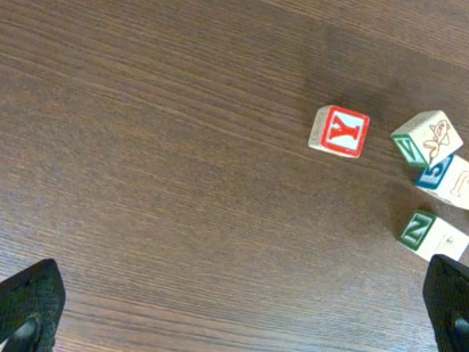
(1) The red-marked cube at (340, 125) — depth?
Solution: 25.4 centimeters.
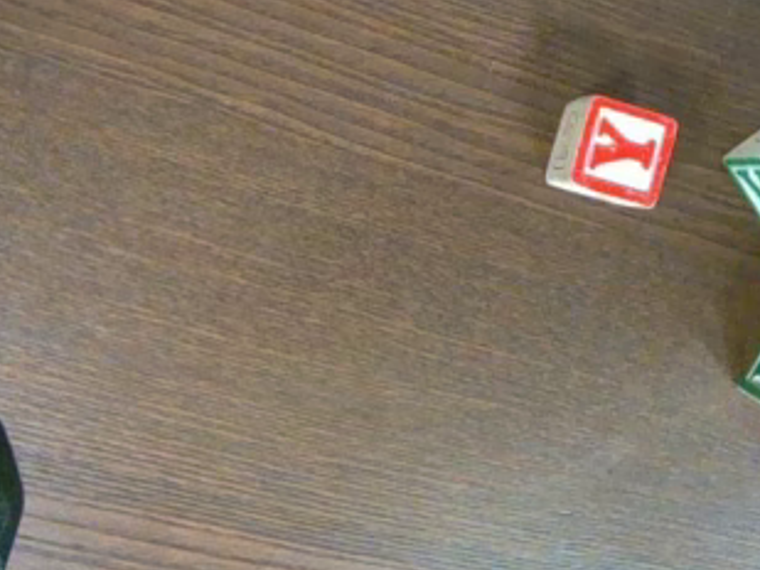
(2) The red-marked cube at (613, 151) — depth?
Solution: 25.5 centimeters.
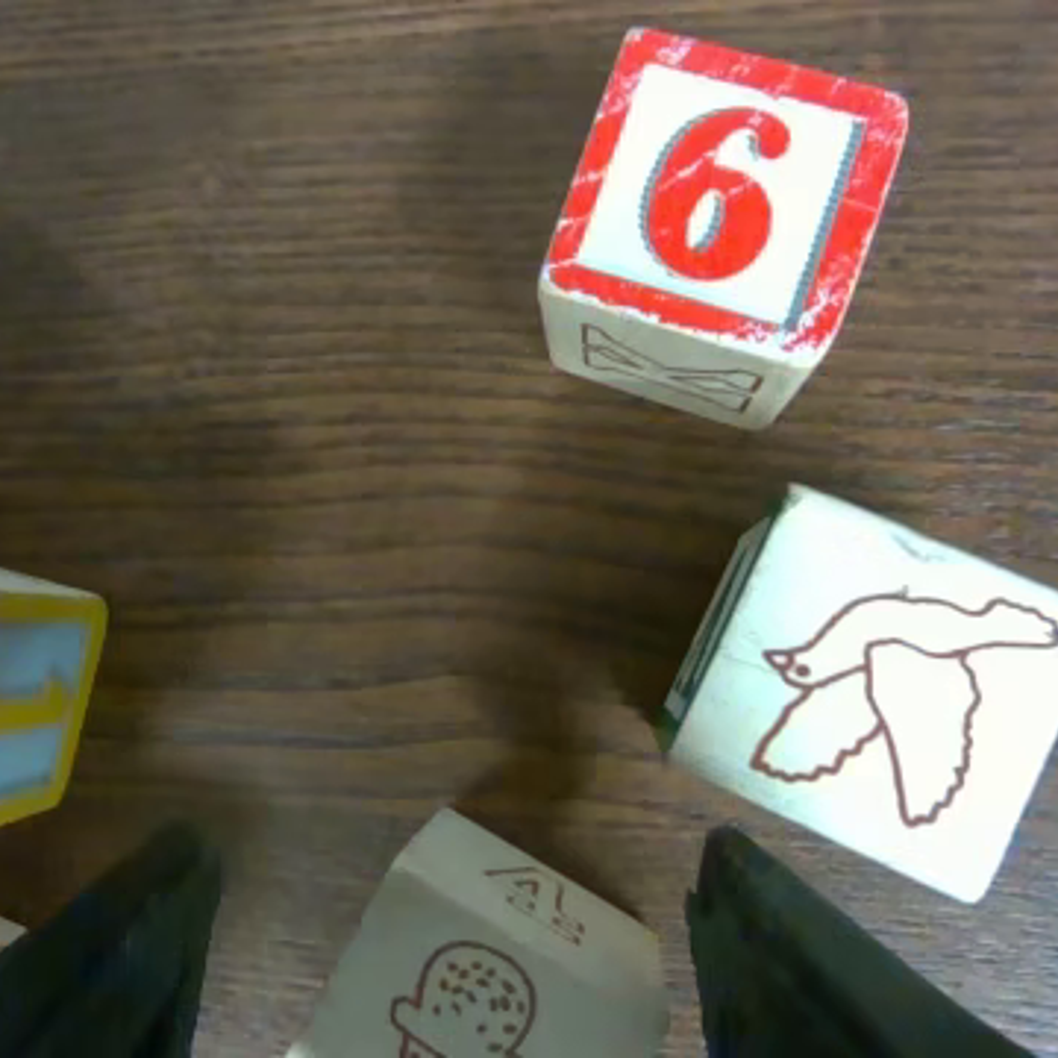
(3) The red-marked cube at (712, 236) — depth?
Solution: 9.5 centimeters.
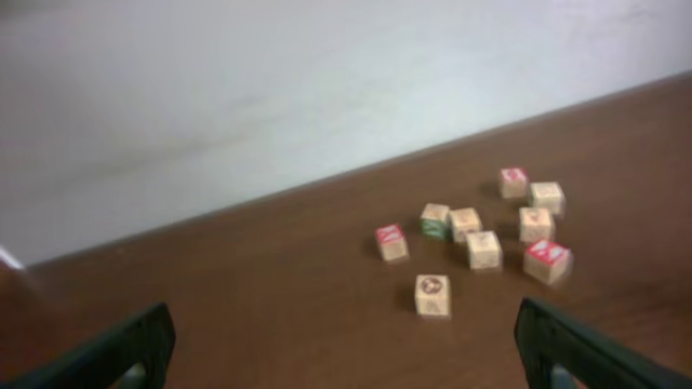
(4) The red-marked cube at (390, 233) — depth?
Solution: 43.8 centimeters.
